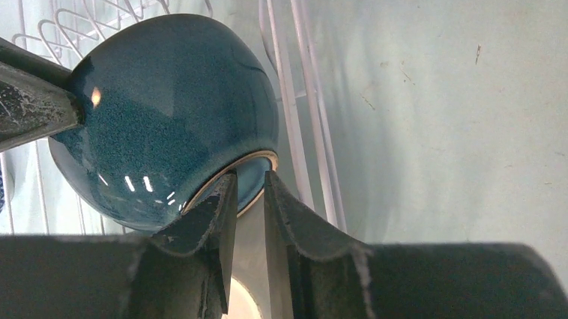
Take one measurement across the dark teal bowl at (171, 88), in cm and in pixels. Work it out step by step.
Physical size ≈ 10.7 cm
Opposite edges: (50, 147), (274, 98)
Apparent size = √((274 − 50)² + (147 − 98)²) = 229 px
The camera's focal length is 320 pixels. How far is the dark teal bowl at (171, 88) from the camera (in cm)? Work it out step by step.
Distance = focal length × physical size ÷ apparent size = 320 × 10.7 ÷ 229 = 15.0 cm
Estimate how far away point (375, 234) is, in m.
0.216
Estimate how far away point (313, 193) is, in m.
0.236
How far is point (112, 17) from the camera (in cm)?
33.4
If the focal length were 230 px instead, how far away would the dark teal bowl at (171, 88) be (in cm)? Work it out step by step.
Distance = focal length × physical size ÷ apparent size = 230 × 10.7 ÷ 229 = 10.7 cm
